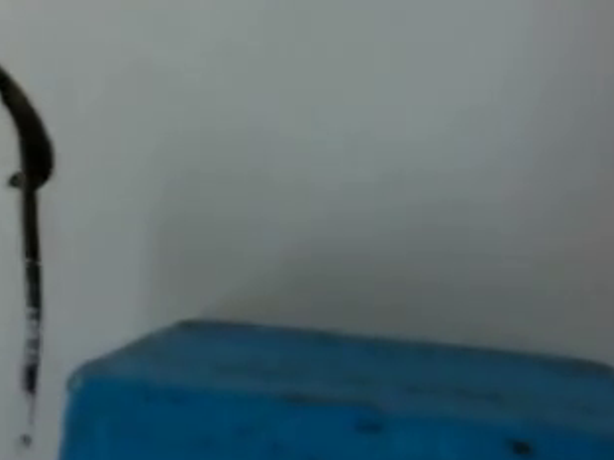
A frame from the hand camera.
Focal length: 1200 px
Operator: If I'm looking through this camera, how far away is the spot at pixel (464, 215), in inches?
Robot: 5.6 inches
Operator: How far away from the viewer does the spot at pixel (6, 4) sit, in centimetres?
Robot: 14.8 centimetres
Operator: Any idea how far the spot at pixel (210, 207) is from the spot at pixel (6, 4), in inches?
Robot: 1.4 inches
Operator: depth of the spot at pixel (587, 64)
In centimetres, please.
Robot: 14.1 centimetres
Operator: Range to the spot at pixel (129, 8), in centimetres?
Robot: 14.6 centimetres
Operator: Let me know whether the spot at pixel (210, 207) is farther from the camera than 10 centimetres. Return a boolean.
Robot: true
